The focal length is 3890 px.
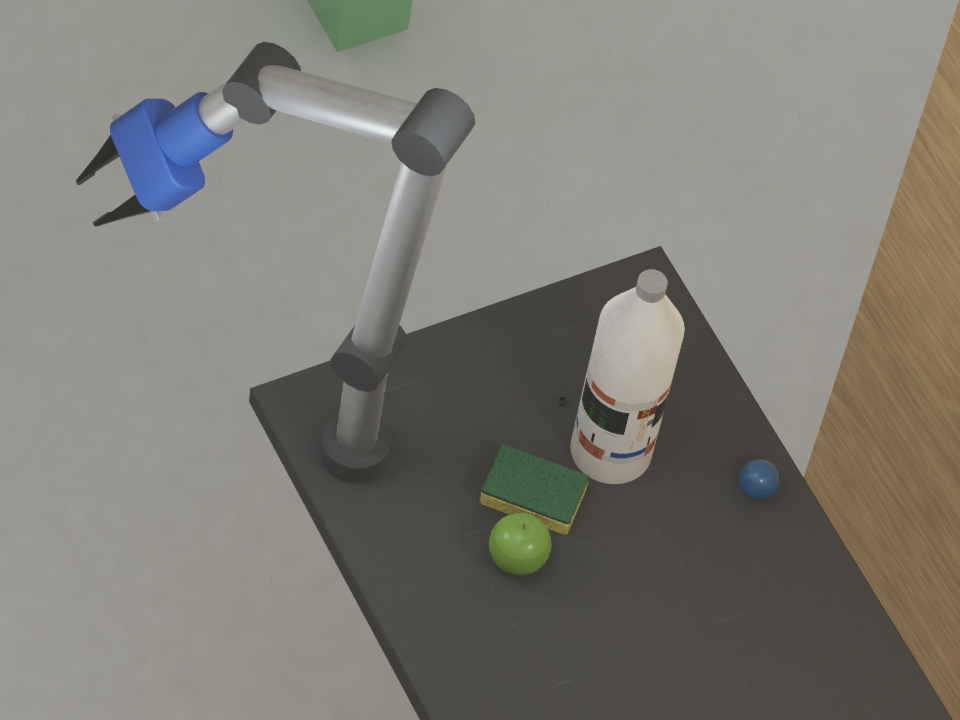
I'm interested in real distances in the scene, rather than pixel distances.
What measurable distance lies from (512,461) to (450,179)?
1.31m

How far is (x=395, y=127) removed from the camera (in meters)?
3.65

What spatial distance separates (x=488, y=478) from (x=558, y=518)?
0.09 meters

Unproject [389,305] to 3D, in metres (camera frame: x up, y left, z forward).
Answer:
(0.054, 0.090, 3.852)

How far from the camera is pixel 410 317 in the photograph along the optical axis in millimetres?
5226

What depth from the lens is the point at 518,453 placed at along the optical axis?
4.11 m

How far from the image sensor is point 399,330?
3.96 meters

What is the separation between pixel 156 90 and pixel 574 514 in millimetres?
1513

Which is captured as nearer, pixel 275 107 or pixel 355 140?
pixel 275 107

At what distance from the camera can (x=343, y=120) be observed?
3.73 metres

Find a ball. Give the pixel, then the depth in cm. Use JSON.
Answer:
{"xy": [759, 479], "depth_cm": 411.4}

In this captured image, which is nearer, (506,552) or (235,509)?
(506,552)

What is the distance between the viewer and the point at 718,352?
13.941 ft

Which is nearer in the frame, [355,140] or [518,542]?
[518,542]

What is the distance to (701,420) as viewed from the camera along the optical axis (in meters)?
4.20

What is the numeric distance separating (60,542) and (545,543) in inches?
44.07

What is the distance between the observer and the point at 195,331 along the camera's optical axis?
5.18 m

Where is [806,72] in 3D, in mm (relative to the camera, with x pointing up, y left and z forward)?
(409, -465, 5539)
